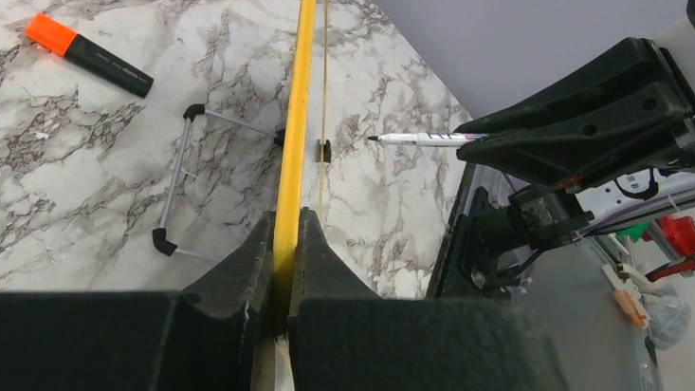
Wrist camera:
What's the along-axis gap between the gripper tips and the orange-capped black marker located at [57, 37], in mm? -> 224 millimeters.
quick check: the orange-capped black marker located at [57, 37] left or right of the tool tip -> Left.
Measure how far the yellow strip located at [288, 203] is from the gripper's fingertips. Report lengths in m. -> 0.032 meters.
